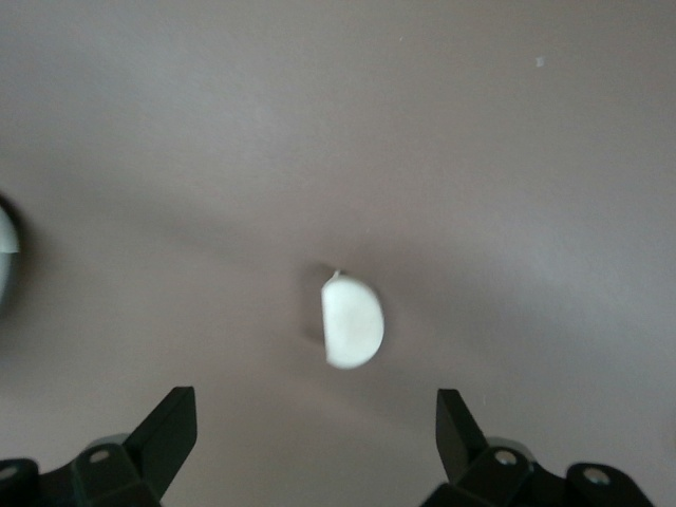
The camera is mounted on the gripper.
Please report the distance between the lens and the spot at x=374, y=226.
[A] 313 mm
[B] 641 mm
A

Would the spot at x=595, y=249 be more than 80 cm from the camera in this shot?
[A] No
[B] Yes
A

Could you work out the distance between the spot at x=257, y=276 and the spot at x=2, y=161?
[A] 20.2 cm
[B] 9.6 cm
A

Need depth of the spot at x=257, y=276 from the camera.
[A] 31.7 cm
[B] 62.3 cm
A

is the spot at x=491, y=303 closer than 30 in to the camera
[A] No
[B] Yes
B

